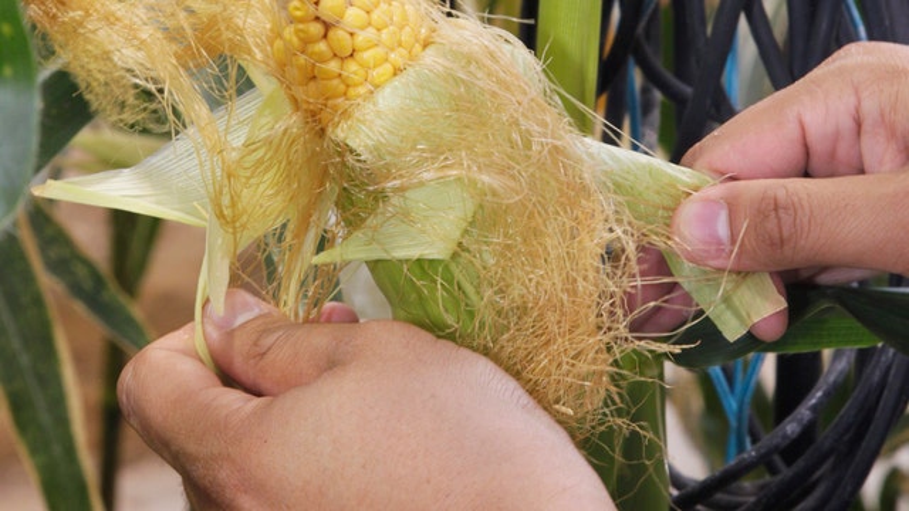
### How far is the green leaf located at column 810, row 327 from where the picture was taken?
around 436 mm

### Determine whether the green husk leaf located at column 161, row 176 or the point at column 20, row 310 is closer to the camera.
the green husk leaf located at column 161, row 176

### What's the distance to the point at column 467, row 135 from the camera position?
around 365 mm

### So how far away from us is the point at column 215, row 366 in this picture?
around 398 mm

